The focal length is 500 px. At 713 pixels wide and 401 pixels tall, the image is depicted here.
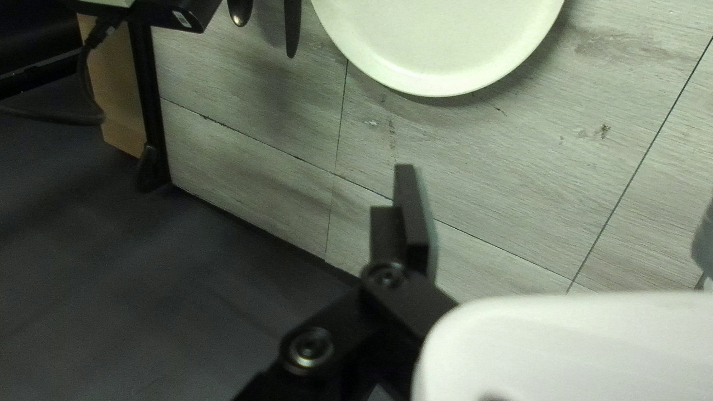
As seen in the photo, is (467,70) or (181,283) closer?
(467,70)

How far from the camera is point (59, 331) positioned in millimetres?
667

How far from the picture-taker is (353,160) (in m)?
0.617

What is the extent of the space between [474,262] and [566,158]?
18.2 cm

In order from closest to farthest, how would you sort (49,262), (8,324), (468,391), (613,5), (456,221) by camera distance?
(468,391) → (613,5) → (456,221) → (8,324) → (49,262)

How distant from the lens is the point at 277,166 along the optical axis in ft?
2.276

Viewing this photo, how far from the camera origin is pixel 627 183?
46.1 cm

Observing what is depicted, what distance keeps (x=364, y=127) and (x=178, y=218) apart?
1.360ft

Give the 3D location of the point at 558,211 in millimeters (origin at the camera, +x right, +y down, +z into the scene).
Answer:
(209, 11, 513)

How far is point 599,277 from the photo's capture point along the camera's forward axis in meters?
0.529

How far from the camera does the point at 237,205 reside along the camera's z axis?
31.04 inches

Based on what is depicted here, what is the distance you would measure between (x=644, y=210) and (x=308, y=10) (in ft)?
1.299

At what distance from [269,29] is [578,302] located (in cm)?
56.0

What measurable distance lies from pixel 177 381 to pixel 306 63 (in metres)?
0.440

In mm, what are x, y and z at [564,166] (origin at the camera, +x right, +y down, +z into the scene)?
(204, -34, 483)

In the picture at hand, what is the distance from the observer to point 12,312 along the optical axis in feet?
2.196

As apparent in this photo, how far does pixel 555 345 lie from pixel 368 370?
4.4 centimetres

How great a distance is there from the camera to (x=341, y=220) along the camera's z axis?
68.4 centimetres

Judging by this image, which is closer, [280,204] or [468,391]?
[468,391]

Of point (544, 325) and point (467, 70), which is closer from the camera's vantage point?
point (544, 325)

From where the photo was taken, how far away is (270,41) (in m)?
0.585

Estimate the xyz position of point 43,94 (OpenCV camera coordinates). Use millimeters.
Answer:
(-613, -208, 971)

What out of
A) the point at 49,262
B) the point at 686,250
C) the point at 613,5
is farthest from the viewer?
the point at 49,262
